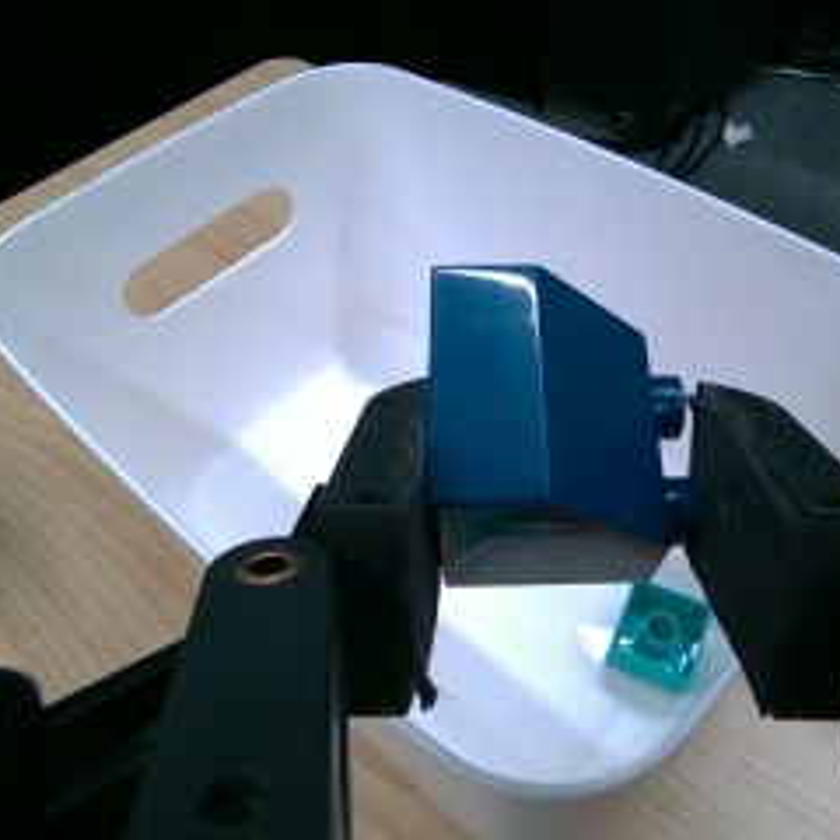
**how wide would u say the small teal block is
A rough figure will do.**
Around 30 mm, I'd say.

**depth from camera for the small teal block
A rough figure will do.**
The depth is 286 mm.

